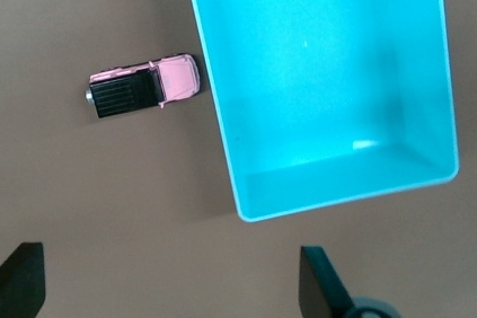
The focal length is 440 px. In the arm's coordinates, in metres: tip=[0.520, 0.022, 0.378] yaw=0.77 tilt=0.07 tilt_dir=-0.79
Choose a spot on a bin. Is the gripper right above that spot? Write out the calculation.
Bin: pixel (416, 15)
Where the gripper would land: (192, 89)
Gap right in the image ≈ 0.238 m
Gap up in the image ≈ 0.085 m
Image right, in the arm's axes = (cos(yaw), sin(yaw)) = (cos(0.77), sin(0.77)) = (0.718, 0.696)
Image up, in the arm's axes = (-sin(yaw), cos(yaw)) = (-0.696, 0.718)
Move = gap right × image right + gap up × image up = 0.238 × (0.718, 0.696) + 0.085 × (-0.696, 0.718) = (0.112, 0.227) m
Goal = tip + move = (0.520, 0.022) + (0.112, 0.227) = (0.632, 0.249) m
Distance to move = √(0.112² + 0.227²) = 0.253 m
Lined up (within 0.02 m)? 0.253 ≥ 0.02, so no
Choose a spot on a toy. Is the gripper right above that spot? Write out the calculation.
Toy: pixel (146, 85)
Where the gripper would land: (192, 89)
Gap right in the image ≈ -0.052 m
Gap up in the image ≈ 0.008 m
Image right, in the arm's axes = (cos(yaw), sin(yaw)) = (cos(0.77), sin(0.77)) = (0.718, 0.696)
Image up, in the arm's axes = (-sin(yaw), cos(yaw)) = (-0.696, 0.718)
Move = gap right × image right + gap up × image up = -0.052 × (0.718, 0.696) + 0.008 × (-0.696, 0.718) = (-0.043, -0.030) m
Goal = tip + move = (0.520, 0.022) + (-0.043, -0.030) = (0.477, -0.008) m
Distance to move = √((-0.043)² + (-0.030)²) = 0.052 m
Lined up (within 0.02 m)? 0.052 ≥ 0.02, so no
